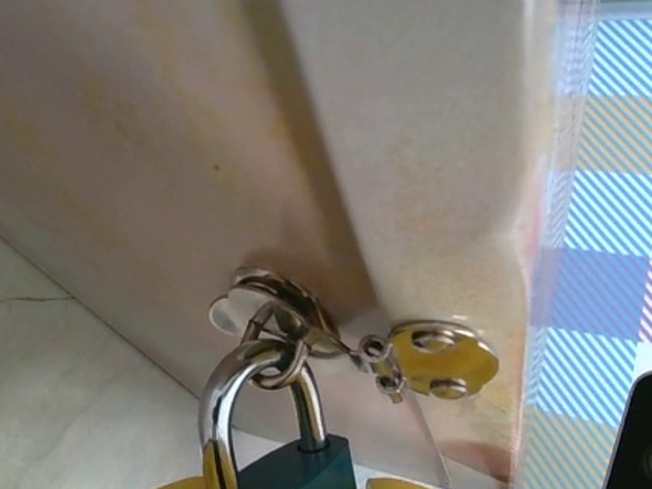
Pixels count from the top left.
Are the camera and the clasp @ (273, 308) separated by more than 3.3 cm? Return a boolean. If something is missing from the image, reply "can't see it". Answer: true
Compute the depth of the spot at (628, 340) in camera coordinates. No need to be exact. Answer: Maybe 63 cm.
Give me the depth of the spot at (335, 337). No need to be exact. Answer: The camera is 9 cm from the spot at (335, 337).
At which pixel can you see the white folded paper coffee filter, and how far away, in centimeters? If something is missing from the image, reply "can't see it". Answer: can't see it
